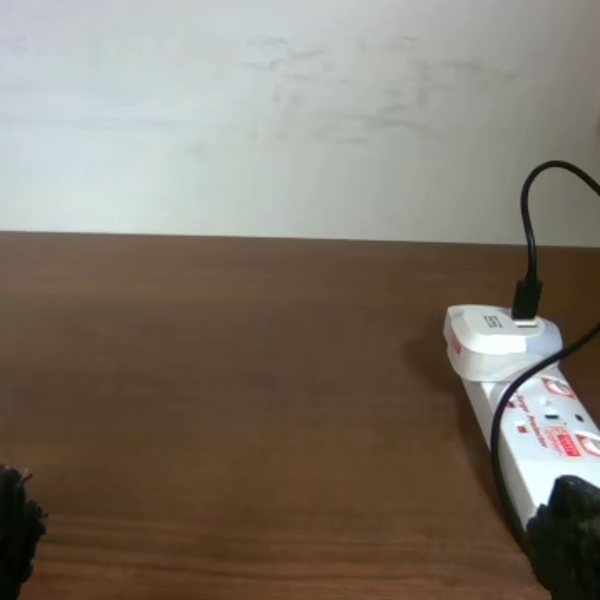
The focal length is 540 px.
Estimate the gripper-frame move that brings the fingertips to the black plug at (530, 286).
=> It's 15.9 cm to the right, 7.1 cm down and 26.0 cm forward.
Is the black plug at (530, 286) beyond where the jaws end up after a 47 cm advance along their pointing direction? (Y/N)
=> N
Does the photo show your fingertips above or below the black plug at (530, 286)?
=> The fingertips appear below the black plug at (530, 286) in the photo.
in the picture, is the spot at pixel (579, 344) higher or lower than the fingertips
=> In the picture, the spot at pixel (579, 344) appears higher than the fingertips.
